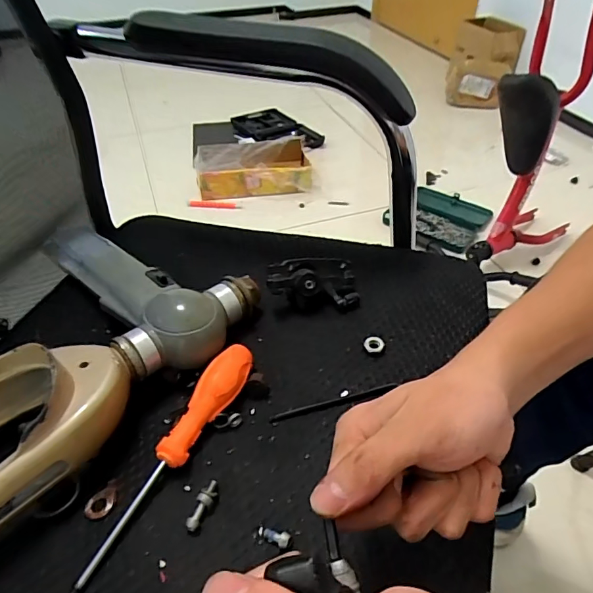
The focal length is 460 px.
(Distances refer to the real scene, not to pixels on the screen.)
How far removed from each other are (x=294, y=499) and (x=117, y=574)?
0.116m

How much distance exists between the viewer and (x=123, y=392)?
333 mm

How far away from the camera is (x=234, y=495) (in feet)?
1.033

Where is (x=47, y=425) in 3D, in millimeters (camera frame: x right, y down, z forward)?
(-157, 81, 287)

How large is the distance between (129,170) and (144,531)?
1.249 m

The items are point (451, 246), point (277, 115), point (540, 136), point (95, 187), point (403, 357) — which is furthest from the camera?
point (277, 115)

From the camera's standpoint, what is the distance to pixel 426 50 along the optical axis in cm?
208.6

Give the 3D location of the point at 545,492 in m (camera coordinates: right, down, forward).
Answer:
(0.416, 0.328, 0.760)

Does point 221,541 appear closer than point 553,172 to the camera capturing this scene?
Yes

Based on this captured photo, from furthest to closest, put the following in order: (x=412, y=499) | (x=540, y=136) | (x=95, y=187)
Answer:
(x=540, y=136), (x=95, y=187), (x=412, y=499)

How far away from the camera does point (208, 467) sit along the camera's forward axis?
1.077 ft

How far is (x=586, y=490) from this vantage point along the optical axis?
0.759 m

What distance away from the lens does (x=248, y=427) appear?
352mm

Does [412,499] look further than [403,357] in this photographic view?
No

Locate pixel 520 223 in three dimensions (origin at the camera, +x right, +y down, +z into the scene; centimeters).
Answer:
(62.9, -20.4, 128.0)

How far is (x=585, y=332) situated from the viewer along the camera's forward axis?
0.273m

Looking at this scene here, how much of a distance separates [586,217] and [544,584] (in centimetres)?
117.1

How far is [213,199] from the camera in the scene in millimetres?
1401

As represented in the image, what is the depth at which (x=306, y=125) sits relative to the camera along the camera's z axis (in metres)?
1.660

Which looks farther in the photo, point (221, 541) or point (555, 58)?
point (555, 58)

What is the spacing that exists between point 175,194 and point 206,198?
0.093m

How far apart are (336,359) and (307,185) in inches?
42.68

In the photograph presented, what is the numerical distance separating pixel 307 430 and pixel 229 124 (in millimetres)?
1625
